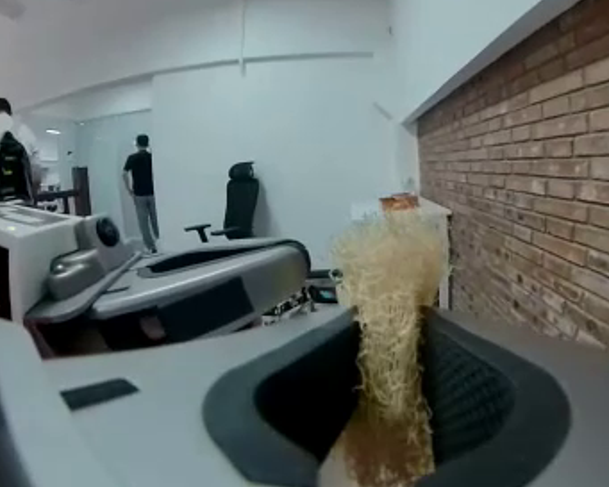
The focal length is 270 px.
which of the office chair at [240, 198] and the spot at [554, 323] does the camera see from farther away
office chair at [240, 198]
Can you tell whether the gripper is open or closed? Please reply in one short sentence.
I can't tell, because no gripper fingers are clearly visible in this view.
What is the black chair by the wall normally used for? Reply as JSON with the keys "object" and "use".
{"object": "black chair", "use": "sitting on"}
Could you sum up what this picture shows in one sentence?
A pale yellow, stringy bundle stands up from a dark recess in a grey surface, in a white room with a brick wall on the right and a black chair and two people in the background.
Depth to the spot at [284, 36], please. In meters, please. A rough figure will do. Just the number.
2.1
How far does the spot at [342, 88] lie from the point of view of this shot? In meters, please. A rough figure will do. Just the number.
2.2
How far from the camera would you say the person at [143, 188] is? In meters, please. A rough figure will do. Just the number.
2.8
